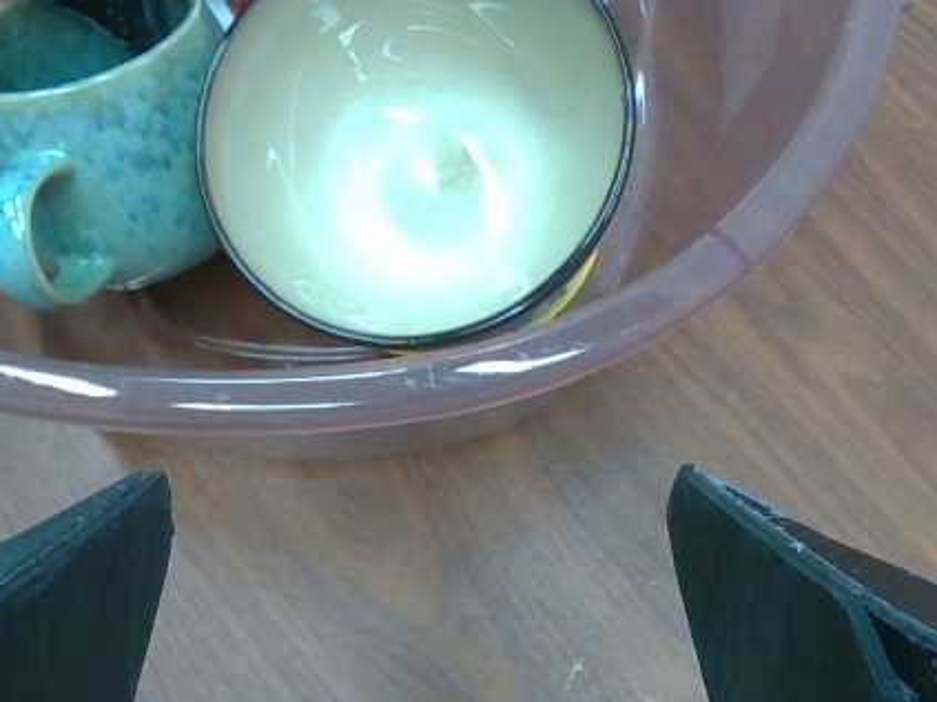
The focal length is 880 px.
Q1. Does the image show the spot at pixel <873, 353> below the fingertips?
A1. no

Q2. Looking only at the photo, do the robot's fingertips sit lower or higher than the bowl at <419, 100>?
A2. lower

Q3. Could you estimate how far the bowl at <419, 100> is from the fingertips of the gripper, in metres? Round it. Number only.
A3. 0.19

